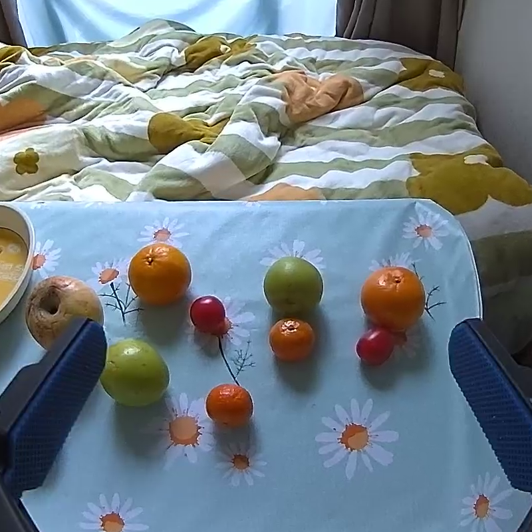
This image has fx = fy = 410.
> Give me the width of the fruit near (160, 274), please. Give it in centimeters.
approximately 5.5 centimeters
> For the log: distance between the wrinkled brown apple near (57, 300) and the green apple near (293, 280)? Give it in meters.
approximately 0.201 meters
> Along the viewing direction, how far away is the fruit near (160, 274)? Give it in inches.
approximately 13.5 inches
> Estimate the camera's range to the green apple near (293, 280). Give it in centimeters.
approximately 33.7 centimeters
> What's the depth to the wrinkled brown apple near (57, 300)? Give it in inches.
approximately 11.9 inches
